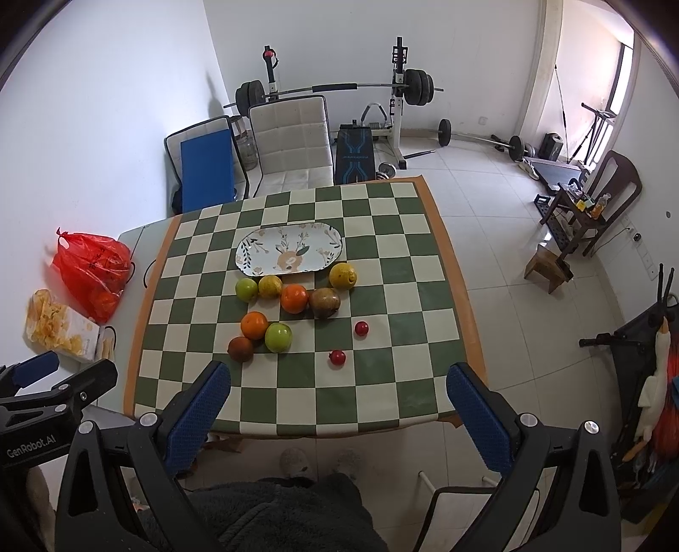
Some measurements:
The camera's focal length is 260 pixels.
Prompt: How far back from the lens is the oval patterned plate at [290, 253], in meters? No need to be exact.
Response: 0.65 m.

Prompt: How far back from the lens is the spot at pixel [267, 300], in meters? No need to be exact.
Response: 0.59 m.

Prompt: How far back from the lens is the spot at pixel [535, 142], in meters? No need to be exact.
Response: 1.99 m.

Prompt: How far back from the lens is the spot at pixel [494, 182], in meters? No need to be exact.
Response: 1.87 m.

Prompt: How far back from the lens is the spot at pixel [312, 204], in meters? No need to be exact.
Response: 0.74 m.

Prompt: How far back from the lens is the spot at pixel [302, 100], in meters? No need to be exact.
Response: 1.03 m.

